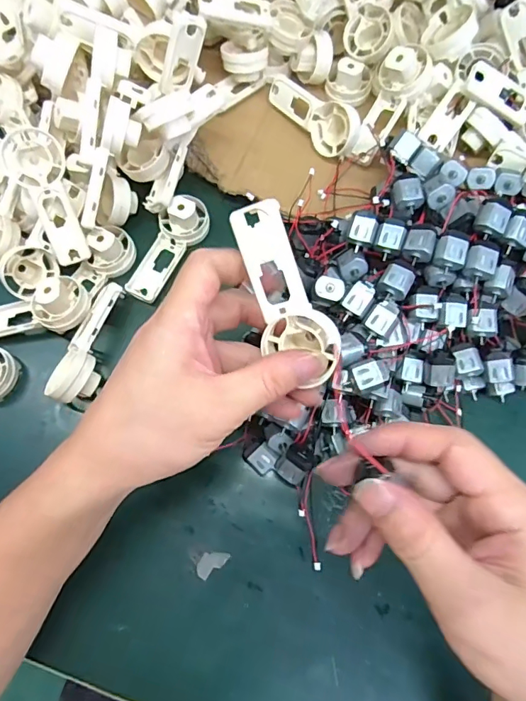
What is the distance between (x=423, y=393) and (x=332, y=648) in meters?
0.176

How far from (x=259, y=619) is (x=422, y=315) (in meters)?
0.226

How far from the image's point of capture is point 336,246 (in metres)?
0.335

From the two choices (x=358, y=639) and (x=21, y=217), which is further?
(x=21, y=217)

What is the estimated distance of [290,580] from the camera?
30.6 cm

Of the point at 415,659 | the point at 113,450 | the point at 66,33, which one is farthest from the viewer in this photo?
the point at 66,33

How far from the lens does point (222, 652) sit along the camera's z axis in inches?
11.63

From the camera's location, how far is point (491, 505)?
7.47 inches

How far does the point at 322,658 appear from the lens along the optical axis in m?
0.295

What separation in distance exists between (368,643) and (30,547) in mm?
218

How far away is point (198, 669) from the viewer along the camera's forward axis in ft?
0.963

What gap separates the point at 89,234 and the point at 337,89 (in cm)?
24.6

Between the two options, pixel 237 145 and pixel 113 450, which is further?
pixel 237 145

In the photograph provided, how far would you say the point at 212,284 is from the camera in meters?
0.233

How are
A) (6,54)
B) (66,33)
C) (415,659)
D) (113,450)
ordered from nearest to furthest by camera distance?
(113,450) → (415,659) → (66,33) → (6,54)

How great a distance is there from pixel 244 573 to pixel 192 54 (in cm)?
37.2

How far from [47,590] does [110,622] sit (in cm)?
7.2

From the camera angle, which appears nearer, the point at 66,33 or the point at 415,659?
the point at 415,659

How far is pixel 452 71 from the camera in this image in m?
0.368

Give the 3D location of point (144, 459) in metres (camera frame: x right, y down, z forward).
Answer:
(-0.053, 0.049, 0.208)

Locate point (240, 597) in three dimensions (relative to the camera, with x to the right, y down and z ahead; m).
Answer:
(-0.015, 0.163, 0.304)

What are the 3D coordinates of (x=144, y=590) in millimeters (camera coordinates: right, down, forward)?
(-78, 158, 306)

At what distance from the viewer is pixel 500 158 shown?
1.186ft
